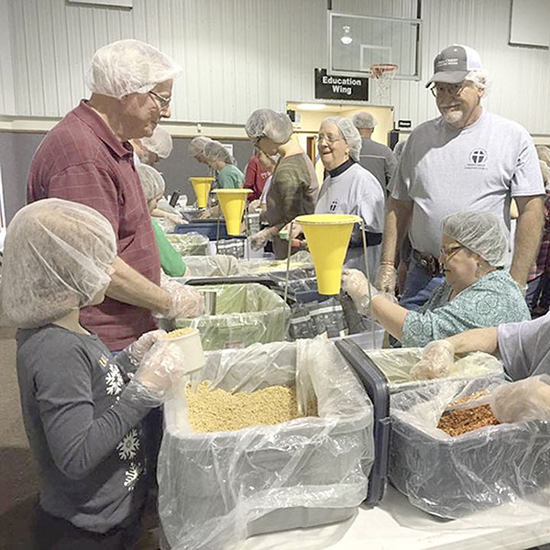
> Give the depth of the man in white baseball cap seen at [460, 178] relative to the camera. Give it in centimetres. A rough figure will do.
335 cm
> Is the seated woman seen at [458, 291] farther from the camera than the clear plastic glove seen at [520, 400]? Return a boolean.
true
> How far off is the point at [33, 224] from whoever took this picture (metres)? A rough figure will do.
2.02 m
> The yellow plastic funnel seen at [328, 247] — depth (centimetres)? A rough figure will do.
262 cm
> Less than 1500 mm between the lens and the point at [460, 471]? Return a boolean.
false
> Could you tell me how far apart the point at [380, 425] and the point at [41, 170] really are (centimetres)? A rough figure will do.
122 cm
